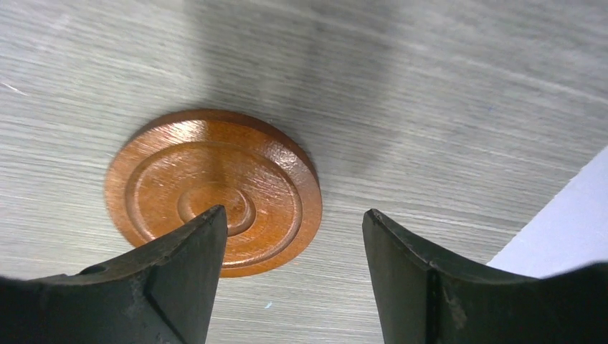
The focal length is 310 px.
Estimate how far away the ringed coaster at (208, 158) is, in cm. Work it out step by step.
True span ≈ 10.6 cm
Opposite edges: (117, 155), (319, 225)
Apparent span = √((319 - 117)² + (225 - 155)²) = 214 px
Distance = focal length · true span / apparent span = 310 · 10.6 / 214 = 15.4 cm
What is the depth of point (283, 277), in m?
0.216
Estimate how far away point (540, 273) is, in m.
0.233
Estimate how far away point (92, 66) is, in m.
0.122
